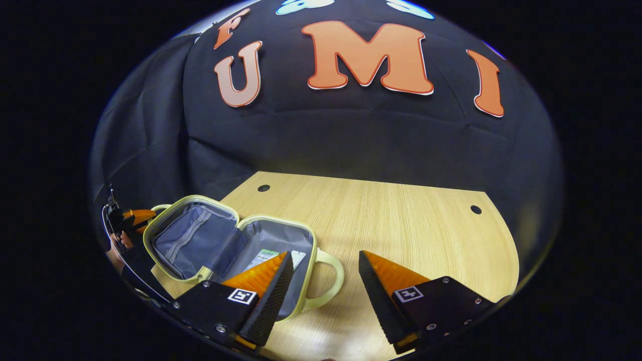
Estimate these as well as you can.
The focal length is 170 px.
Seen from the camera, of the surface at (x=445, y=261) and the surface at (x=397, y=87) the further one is the surface at (x=397, y=87).
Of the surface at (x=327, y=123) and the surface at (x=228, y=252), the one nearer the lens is the surface at (x=228, y=252).
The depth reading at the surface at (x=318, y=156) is 0.57m.
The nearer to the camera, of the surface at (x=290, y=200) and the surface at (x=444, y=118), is the surface at (x=444, y=118).
